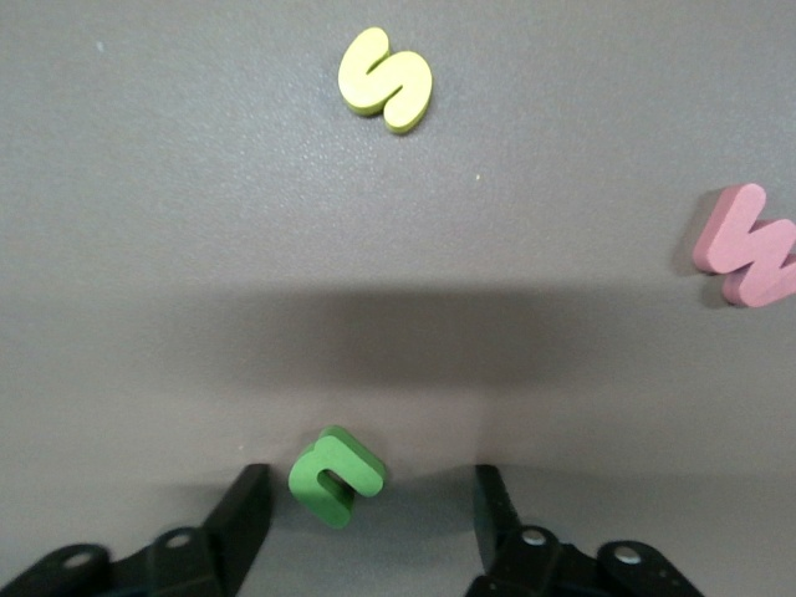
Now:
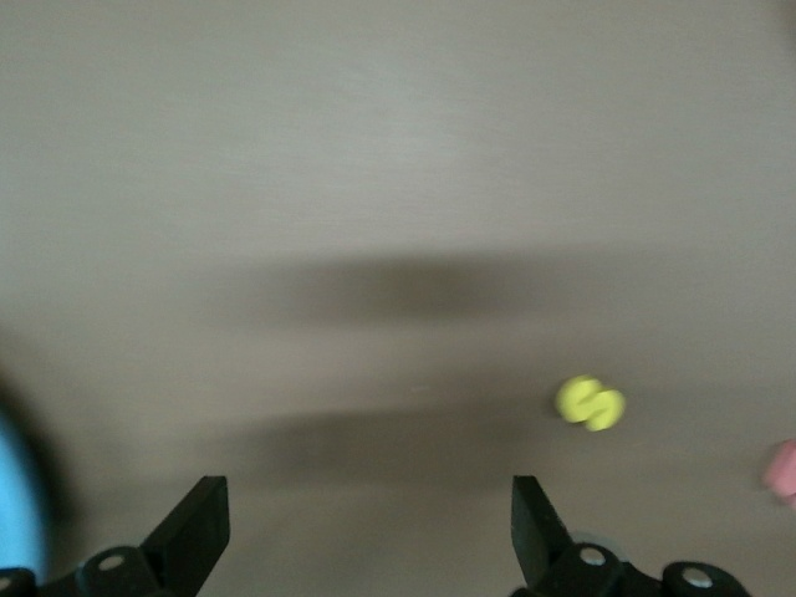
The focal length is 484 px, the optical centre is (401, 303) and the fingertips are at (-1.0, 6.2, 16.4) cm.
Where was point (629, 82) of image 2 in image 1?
out of view
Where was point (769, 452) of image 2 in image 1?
[701, 204]
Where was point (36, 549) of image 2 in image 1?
out of view
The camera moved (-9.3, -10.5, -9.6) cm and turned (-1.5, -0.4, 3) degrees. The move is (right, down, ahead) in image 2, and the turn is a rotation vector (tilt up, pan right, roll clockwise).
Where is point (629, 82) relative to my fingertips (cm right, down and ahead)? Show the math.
Same point in image 1: out of view, so can't triangulate
Estimated depth ≈ 19.8 cm
Right of the camera ≈ 9.5 cm
Down from the camera ≈ -9.2 cm
From the fingertips = (right, down, depth) - fingertips = (9.5, -9.2, 19.8) - (-1.0, 6.2, 16.4) = (10.5, -15.4, 3.4) cm
If I closed now, would that point be between the fingertips? no
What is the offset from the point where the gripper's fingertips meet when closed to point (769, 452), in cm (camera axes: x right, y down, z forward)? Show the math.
Same point in image 1: (701, 204)
Lens distortion: small
Without the rotation = (701, 204) rotated by (1.5, 0.4, -3) degrees = (702, 174)
Shift in y = 174 - 452 = -278 px
Pixels from centre = 174 - 303 = -129 px
Depth = (focal length * move down - pixels from centre * move ahead) / shift = (484 * (-10.5) - (-129) * (-9.6)) / (-278) = (-5082 - 1238.4) / (-278) = -6320.4 / (-278) = 22.7 cm
Right of the camera ≈ 17.5 cm
Down from the camera ≈ 7.0 cm
From the fingertips = (right, down, depth) - fingertips = (17.5, 7.0, 22.7) - (-1.0, 6.2, 16.4) = (18.5, 0.8, 6.3) cm
If I closed now, would that point be between the fingertips? no
